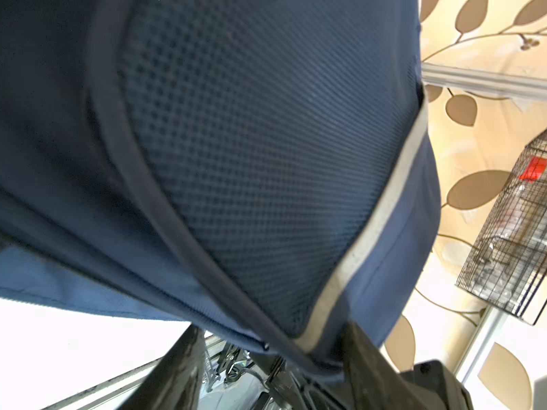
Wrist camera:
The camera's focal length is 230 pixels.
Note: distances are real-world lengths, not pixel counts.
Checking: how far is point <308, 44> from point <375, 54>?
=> Around 4.4 cm, point to point.
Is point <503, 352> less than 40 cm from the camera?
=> No
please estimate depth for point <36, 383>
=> I'd say 17.0 cm.
